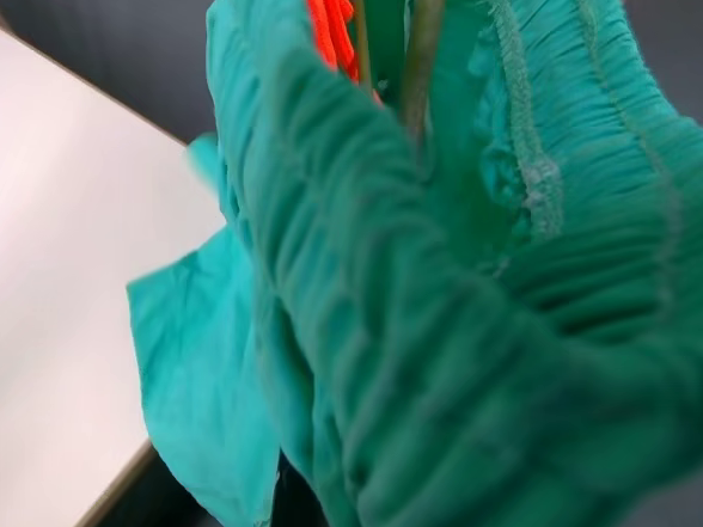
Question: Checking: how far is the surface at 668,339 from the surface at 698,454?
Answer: 1.9 cm

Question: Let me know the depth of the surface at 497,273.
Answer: 9.7 cm

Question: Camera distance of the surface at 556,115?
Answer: 12.5 cm

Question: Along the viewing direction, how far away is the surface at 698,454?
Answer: 6.4 cm

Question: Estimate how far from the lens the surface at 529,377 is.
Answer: 6.2 cm

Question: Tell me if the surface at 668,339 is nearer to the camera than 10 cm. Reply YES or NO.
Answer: YES

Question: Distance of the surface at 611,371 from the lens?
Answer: 6.7 cm

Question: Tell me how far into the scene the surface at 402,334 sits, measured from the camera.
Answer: 6.7 cm

